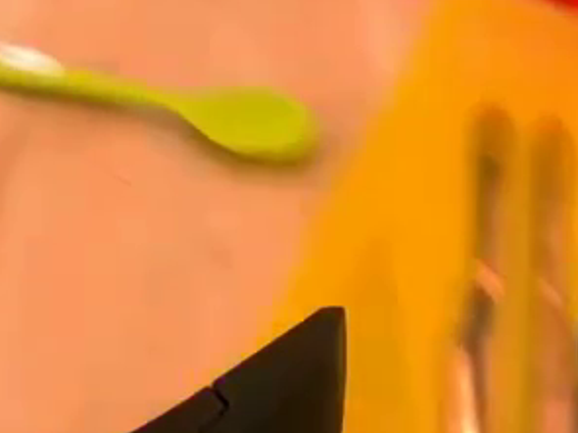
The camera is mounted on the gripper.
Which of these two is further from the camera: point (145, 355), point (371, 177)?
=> point (371, 177)
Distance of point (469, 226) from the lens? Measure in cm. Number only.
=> 31.7
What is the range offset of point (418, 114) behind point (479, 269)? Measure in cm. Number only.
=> 4.7
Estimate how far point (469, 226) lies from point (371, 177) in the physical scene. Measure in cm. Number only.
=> 5.8
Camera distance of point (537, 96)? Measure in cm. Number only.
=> 35.9
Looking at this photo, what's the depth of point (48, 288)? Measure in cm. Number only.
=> 31.0
